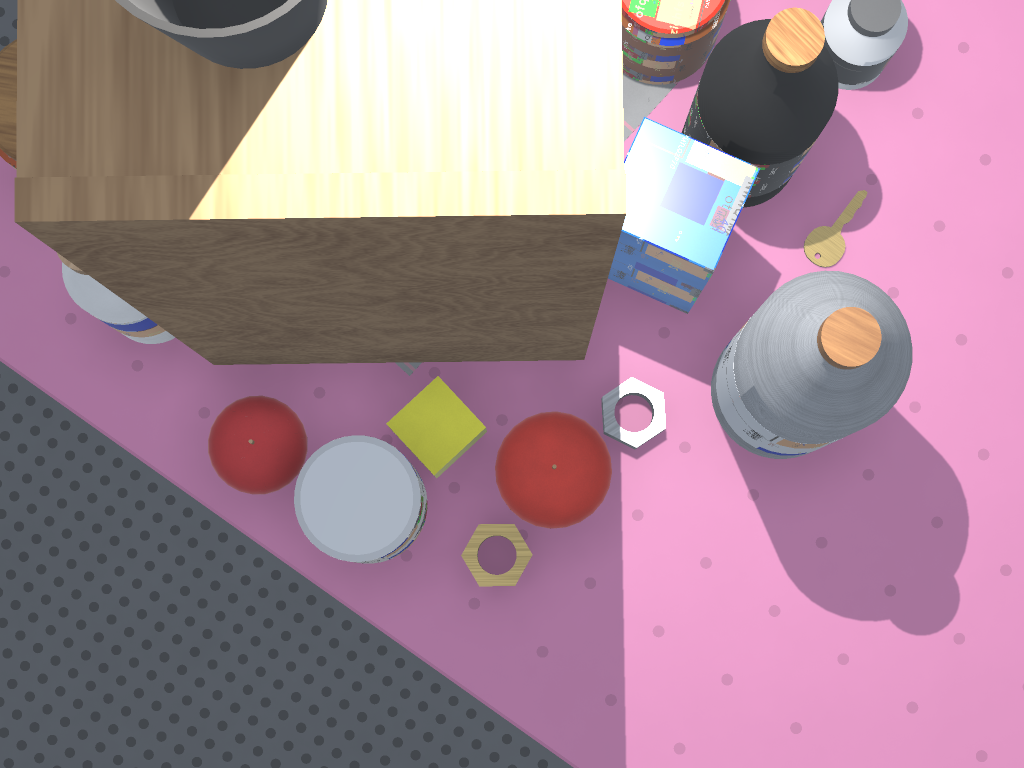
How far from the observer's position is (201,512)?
2221 mm

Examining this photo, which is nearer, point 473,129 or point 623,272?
point 473,129

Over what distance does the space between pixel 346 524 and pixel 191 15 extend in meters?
0.503

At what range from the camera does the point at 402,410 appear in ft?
4.601

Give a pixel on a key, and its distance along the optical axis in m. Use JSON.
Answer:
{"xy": [831, 236], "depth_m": 1.451}

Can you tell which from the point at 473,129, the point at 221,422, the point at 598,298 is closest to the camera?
the point at 473,129

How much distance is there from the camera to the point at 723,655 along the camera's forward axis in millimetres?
1432

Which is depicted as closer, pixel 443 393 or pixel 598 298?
pixel 598 298

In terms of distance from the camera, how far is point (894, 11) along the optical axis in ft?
4.434

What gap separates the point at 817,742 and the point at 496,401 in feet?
0.962

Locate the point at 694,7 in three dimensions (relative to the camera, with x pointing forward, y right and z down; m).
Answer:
(1.334, 0.107, -0.220)

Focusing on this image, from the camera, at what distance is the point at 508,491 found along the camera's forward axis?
139.0 cm

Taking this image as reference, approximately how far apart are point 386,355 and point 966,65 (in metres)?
0.418

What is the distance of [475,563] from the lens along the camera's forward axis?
4.649 ft

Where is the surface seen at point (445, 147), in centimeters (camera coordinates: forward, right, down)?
(87.9, -2.6, -9.1)

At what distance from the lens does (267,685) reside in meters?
2.206

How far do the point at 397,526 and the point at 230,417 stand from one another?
5.49 inches

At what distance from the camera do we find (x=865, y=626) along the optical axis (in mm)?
1433
